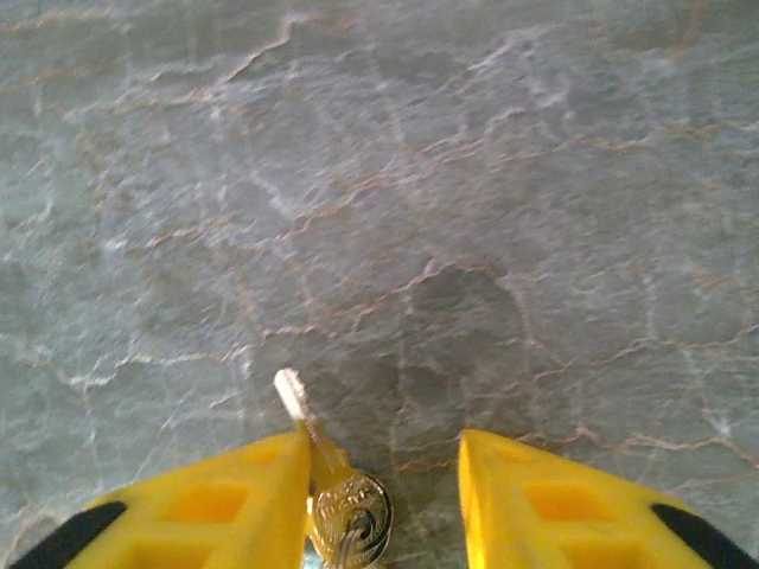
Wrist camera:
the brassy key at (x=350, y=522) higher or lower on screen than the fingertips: Lower
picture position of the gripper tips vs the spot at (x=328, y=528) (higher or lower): Higher
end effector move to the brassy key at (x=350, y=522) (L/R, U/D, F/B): Left 7 mm; down 12 mm; back 6 mm
